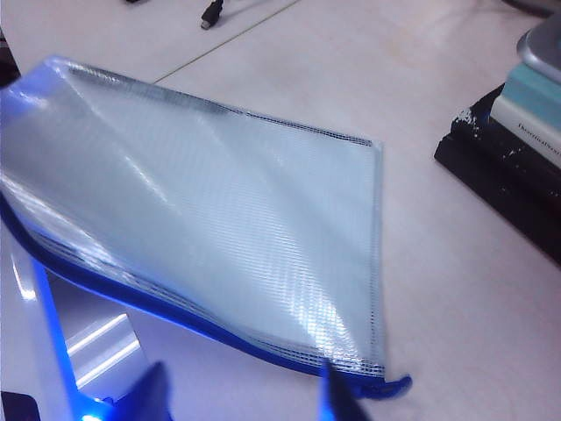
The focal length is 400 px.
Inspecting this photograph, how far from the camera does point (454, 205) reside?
0.36 metres

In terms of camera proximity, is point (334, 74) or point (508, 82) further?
point (334, 74)

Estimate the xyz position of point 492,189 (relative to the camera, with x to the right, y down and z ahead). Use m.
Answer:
(0.179, -0.017, 0.347)

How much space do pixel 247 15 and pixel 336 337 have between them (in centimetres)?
45.9

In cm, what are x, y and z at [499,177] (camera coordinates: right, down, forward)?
(18.0, -2.7, 33.8)

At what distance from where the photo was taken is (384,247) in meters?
0.35

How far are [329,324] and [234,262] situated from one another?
0.10 meters

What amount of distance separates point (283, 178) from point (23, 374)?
298 mm

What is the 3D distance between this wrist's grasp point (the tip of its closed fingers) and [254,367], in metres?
0.25

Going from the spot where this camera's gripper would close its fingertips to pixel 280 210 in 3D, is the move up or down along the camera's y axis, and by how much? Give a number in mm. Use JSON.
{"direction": "up", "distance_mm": 36}

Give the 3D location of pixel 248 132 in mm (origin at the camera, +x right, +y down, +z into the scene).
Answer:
(-42, -86, 451)

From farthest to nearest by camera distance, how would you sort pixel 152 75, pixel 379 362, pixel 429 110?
pixel 152 75, pixel 429 110, pixel 379 362

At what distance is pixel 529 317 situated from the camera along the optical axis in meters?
0.31

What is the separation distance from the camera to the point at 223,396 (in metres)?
0.32

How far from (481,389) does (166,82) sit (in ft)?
1.57

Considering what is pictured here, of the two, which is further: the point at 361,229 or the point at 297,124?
the point at 297,124

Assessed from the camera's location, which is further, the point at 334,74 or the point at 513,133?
the point at 334,74

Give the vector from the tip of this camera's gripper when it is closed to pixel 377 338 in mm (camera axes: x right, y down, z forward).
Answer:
(82, 66, 222)

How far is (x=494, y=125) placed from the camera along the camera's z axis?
13.43 inches

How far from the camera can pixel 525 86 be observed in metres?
0.30

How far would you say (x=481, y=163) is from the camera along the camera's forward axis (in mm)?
347

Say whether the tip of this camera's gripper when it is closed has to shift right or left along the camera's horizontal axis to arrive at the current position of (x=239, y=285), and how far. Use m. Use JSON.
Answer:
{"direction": "left", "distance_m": 0.031}

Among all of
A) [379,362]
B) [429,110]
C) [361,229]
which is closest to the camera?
[379,362]

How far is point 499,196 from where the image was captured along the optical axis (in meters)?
0.34

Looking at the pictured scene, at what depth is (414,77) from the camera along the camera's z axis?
1.483 ft

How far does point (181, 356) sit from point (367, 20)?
45.2 cm

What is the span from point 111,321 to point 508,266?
348mm
